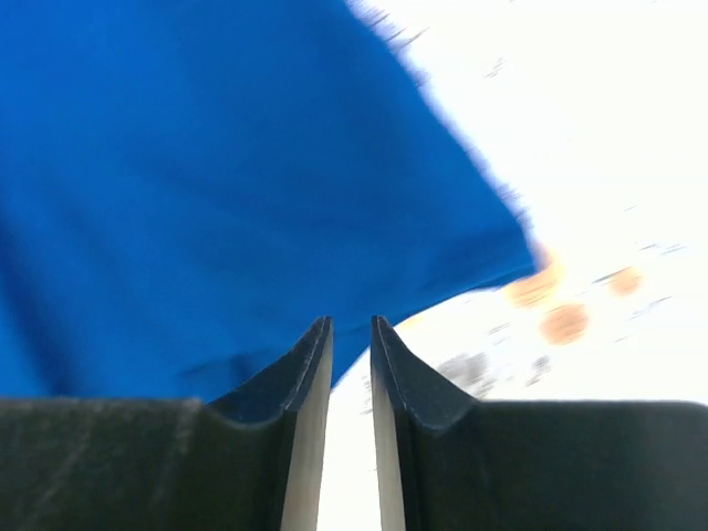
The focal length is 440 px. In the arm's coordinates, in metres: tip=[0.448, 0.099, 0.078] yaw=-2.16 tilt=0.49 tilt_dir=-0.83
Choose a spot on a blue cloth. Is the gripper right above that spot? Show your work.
Blue cloth: pixel (222, 166)
Spot straight below the gripper: (337, 269)
Offset right in the picture ≈ -0.046 m
Offset up in the picture ≈ 0.047 m
Picture right, in the arm's axes = (cos(yaw), sin(yaw)) = (cos(-2.16), sin(-2.16)) = (-0.556, -0.831)
Picture up, in the arm's axes = (-sin(yaw), cos(yaw)) = (0.831, -0.556)
Move = offset right × picture right + offset up × picture up = -0.046 × (-0.556, -0.831) + 0.047 × (0.831, -0.556) = (0.065, 0.012) m
Target = tip + move = (0.448, 0.099) + (0.065, 0.012) = (0.513, 0.111) m
Length of the move = √(0.065² + 0.012²) = 0.066 m
Lined up (within 0.02 m)? 0.066 ≥ 0.02, so no
